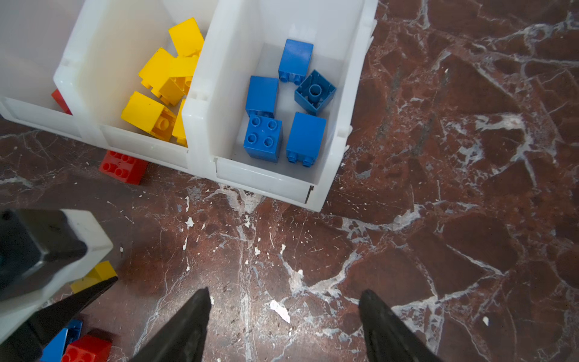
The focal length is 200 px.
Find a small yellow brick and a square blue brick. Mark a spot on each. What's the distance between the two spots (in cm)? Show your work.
Small yellow brick: pixel (145, 113), depth: about 21.4 cm
Square blue brick: pixel (264, 134), depth: about 19.5 cm
Gap across the image: about 12.8 cm
Depth gap = 21.4 - 19.5 = 1.9 cm
Straight-line distance = sqrt(gap across the image^2 + depth gap^2) = sqrt(12.8^2 + 1.9^2) = 12.9 cm
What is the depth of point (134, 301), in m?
0.22
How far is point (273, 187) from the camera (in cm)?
19.3
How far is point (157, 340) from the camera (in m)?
0.07
